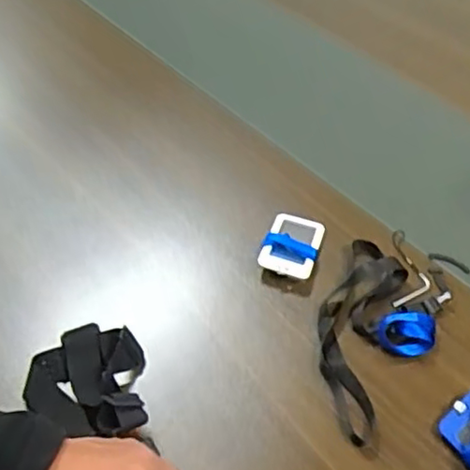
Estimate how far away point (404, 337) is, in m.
0.73
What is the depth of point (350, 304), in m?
0.73
